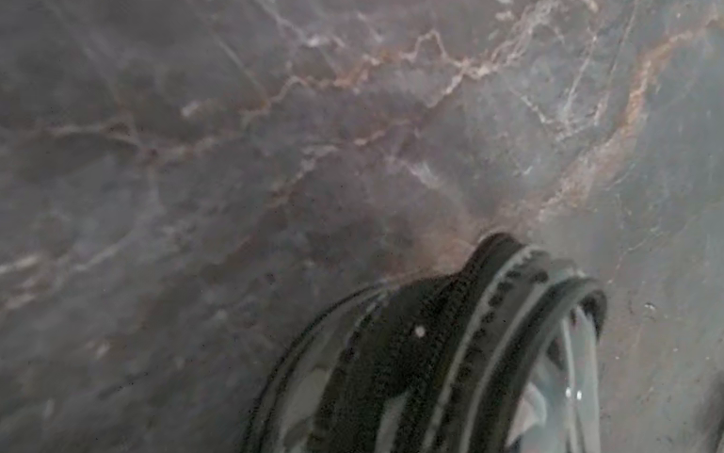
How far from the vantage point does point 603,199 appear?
154 mm

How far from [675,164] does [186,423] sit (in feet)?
0.492

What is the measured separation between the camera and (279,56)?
0.096 m

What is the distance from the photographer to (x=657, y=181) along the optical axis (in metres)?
0.171

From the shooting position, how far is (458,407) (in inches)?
3.12

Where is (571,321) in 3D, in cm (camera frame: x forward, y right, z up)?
(9.3, 3.3, -1.4)

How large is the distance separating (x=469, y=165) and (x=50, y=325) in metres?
0.075

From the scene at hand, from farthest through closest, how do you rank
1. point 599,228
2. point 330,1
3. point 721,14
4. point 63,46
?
point 721,14 → point 599,228 → point 330,1 → point 63,46

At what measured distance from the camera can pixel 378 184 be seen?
0.109 metres

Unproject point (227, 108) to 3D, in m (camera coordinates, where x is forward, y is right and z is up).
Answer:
(0.091, -0.018, 0.015)

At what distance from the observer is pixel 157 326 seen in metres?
0.088

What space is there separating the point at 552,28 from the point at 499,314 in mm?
72

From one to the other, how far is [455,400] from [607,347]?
0.099m

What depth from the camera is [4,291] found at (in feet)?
0.252

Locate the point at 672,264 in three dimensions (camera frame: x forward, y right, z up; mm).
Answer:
(181, 95, -11)

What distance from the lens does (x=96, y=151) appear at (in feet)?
0.268

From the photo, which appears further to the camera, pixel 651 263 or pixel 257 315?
pixel 651 263

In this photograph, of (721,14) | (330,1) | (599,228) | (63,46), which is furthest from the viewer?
(721,14)

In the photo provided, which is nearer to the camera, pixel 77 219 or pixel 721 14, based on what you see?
pixel 77 219

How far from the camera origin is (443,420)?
0.079 meters

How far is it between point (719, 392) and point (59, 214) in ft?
0.737

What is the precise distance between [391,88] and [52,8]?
0.165ft

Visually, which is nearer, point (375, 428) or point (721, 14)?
point (375, 428)
